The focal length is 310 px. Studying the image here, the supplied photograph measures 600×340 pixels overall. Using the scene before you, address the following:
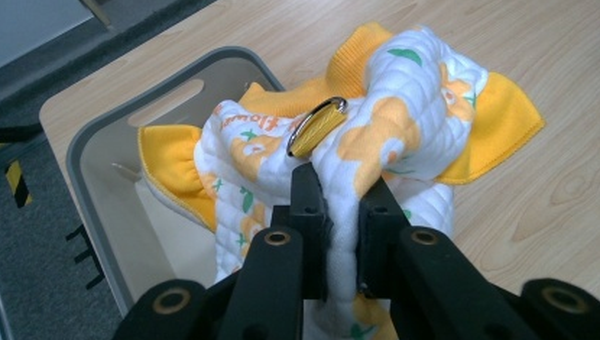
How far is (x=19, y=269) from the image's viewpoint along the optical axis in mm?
937

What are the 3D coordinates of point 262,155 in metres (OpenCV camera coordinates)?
(-0.014, -0.006, 0.121)

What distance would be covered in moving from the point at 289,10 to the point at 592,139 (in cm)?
37.8

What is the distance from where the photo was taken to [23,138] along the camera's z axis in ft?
3.512

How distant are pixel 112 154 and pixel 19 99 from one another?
1.241 meters

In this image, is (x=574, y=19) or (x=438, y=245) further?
(x=574, y=19)

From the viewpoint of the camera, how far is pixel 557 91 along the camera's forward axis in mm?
343

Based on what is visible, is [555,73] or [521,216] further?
[555,73]

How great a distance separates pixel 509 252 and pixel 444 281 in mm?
292

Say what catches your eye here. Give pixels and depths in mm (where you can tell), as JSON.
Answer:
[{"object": "metal ring", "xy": [317, 126]}, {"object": "bin", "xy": [96, 135], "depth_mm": 286}]

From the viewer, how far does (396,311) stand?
2.98 inches

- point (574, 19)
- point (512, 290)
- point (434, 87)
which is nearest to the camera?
point (434, 87)

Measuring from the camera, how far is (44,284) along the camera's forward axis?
91.5 cm

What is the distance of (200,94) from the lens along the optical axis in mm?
323

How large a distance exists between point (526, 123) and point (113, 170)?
13.25 inches

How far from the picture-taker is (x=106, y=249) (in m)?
0.238

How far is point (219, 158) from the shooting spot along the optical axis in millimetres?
163

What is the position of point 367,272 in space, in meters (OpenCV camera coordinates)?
(0.018, 0.026, 0.080)
